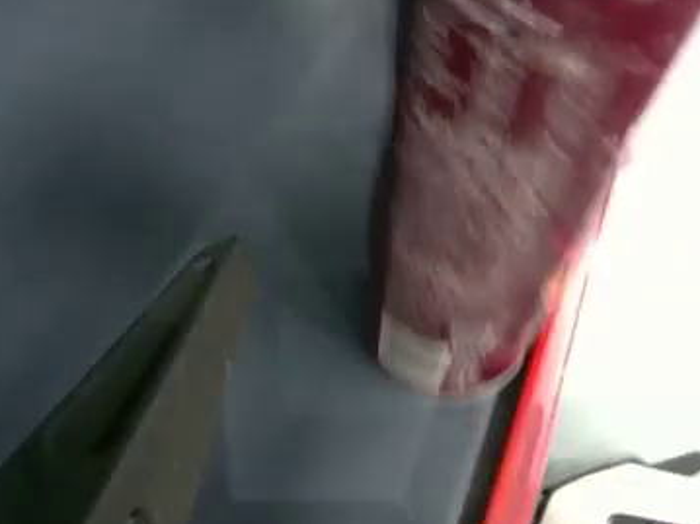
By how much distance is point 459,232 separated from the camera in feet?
0.484

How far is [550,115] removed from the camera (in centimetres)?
11.5

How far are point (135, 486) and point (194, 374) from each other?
2.1 cm

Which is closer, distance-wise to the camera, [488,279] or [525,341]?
[488,279]

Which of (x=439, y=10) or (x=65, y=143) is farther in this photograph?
(x=65, y=143)

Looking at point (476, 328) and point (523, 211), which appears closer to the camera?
point (523, 211)

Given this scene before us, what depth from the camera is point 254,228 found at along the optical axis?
0.265 meters

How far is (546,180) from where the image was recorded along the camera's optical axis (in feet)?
0.425

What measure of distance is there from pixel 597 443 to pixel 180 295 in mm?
1180

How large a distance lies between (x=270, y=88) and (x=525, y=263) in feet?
0.620

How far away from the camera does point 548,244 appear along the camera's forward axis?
149 mm

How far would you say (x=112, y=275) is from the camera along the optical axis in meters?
0.255

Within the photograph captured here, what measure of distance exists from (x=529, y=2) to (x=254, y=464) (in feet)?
0.558

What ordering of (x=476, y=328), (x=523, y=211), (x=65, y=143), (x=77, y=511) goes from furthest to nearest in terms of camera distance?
(x=65, y=143) > (x=476, y=328) > (x=523, y=211) > (x=77, y=511)

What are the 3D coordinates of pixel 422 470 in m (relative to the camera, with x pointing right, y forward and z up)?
(0.025, 0.212, -0.071)

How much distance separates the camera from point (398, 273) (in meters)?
0.174

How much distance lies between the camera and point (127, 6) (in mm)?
334

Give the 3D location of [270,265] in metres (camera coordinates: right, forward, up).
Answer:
(-0.030, 0.256, -0.002)

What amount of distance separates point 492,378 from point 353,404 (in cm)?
5.0

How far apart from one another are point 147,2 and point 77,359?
18.8cm

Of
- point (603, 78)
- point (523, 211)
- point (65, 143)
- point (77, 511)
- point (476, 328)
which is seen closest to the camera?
point (77, 511)

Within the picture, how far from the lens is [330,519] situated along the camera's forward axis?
0.205 m

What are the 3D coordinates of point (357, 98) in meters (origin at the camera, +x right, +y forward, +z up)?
(0.005, 0.303, 0.076)
